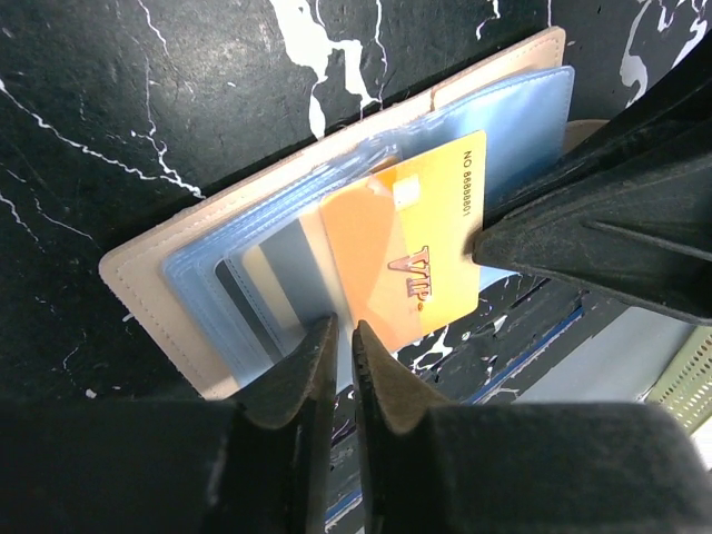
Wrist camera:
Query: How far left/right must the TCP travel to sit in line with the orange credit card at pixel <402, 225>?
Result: right: 1.9 centimeters
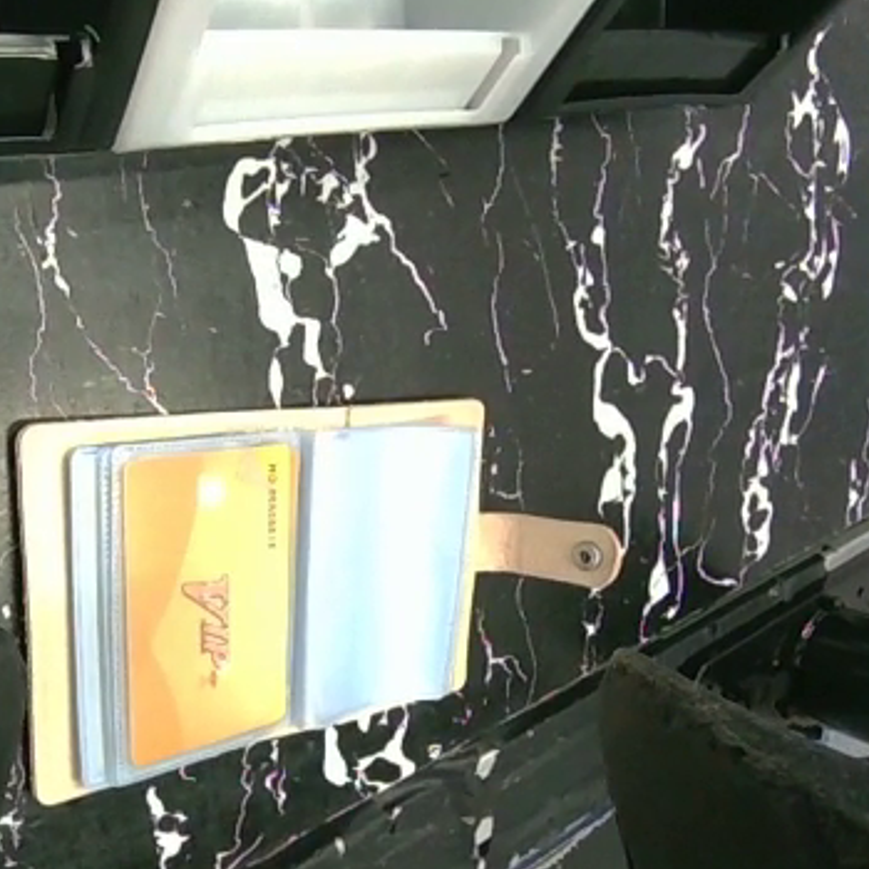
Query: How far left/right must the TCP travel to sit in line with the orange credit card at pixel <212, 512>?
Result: left: 2.8 centimeters
